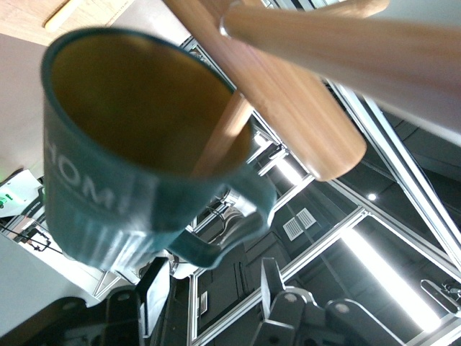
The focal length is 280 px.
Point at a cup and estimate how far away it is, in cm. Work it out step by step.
Location: (135, 106)
Endpoints: (155, 38), (161, 250)
Span in pixels = √((161 - 155)² + (250 - 38)²) = 212 px
True span ≈ 10.0 cm
Depth = focal length · true span / span in pixels = 280 · 10.0 / 212 = 13.2 cm
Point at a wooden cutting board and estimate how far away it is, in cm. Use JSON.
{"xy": [23, 17], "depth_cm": 36.8}
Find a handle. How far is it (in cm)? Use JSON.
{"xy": [204, 255], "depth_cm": 15.3}
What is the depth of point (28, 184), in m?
1.028
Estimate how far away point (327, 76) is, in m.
0.060
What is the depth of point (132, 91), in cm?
13.8
